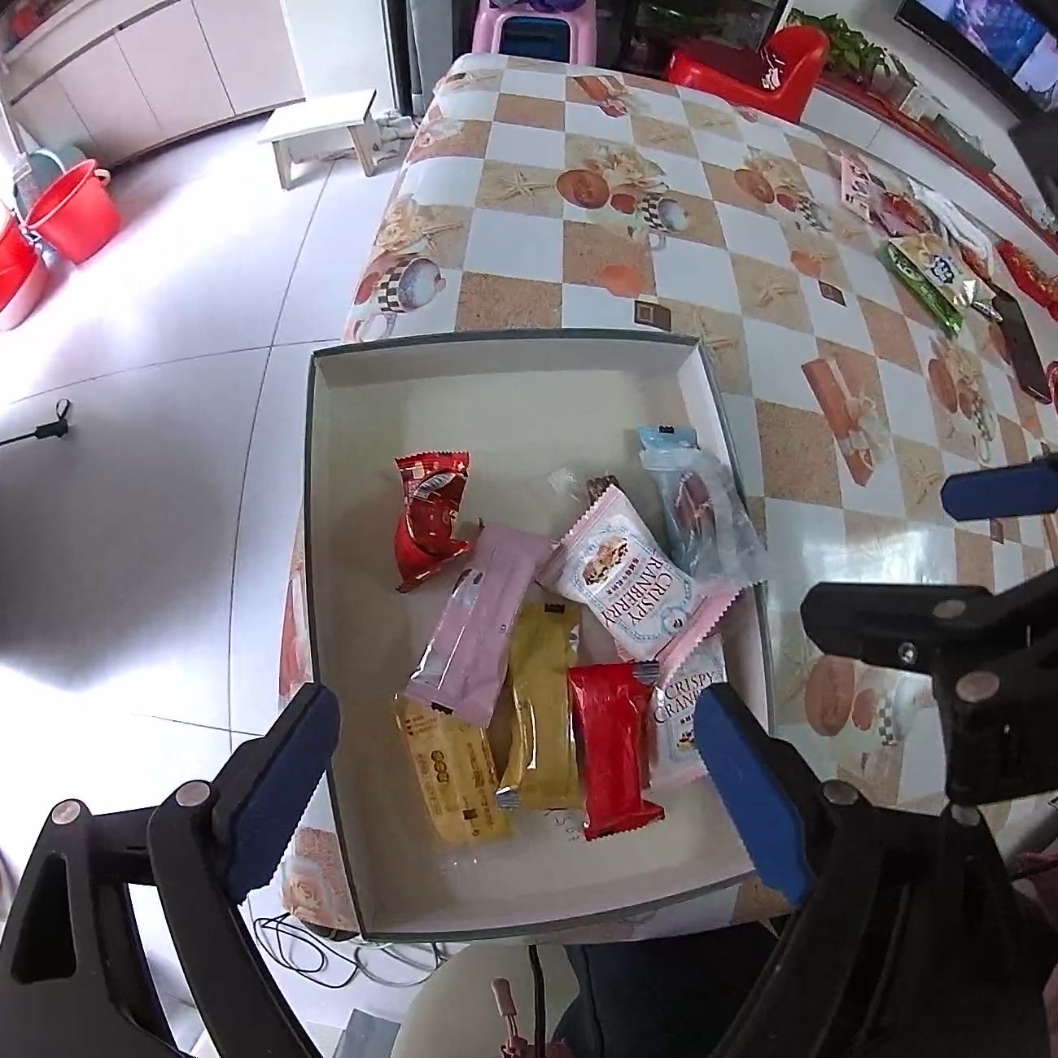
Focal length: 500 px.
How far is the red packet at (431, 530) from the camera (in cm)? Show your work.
Real size ≈ 5.4 cm
Opposite edges: (431, 451), (431, 575)
Apparent size = 575 - 451 = 124 px
Depth = focal length · real size / apparent size = 500 · 5.4 / 124 = 21.8 cm
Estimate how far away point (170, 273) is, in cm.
86.9
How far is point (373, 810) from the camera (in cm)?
20.9
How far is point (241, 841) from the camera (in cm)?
6.2
